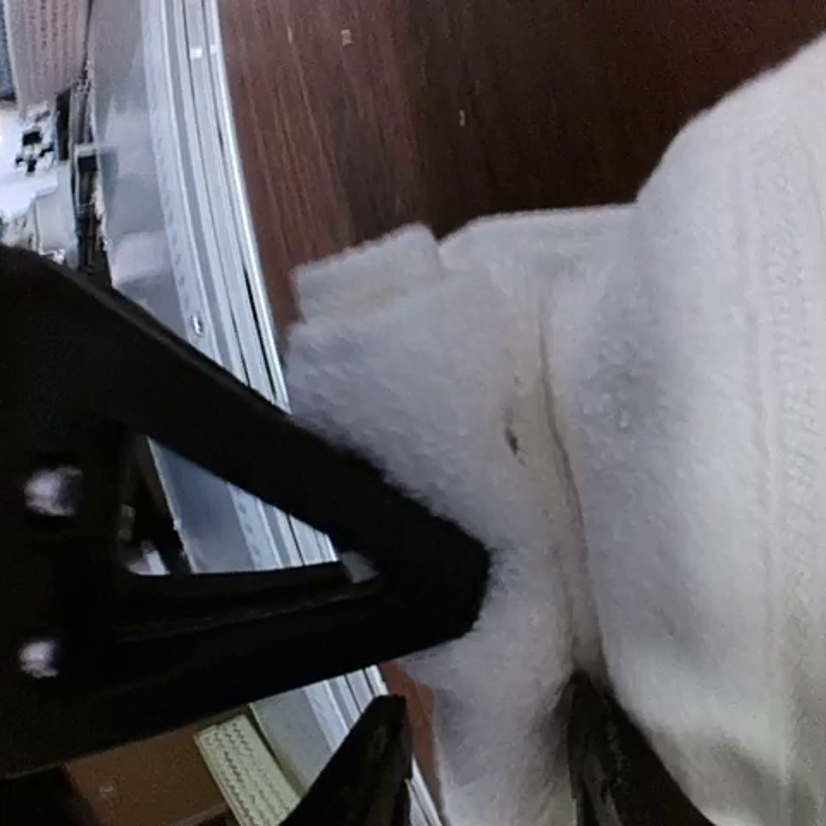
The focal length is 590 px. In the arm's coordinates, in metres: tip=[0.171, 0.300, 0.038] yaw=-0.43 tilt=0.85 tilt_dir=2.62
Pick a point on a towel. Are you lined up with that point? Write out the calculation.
Towel: pixel (716, 408)
Where the gripper would land if lowered vertically: (491, 721)
Error right in the picture ≈ 0.020 m
Error up in the picture ≈ 0.058 m
Picture right, in the arm's axes = (cos(yaw), sin(yaw)) = (cos(-0.43), sin(-0.43)) = (0.909, -0.417)
Picture up, in the arm's axes = (-sin(yaw), cos(yaw)) = (0.417, 0.909)
Move = error right × picture right + error up × picture up = 0.020 × (0.909, -0.417) + 0.058 × (0.417, 0.909) = (0.042, 0.044) m
New position = tip + move = (0.171, 0.300) + (0.042, 0.044) = (0.213, 0.344) m
Length of the move = √(0.042² + 0.044²) = 0.061 m
Lined up (within 0.02 m)? 0.061 ≥ 0.02, so no
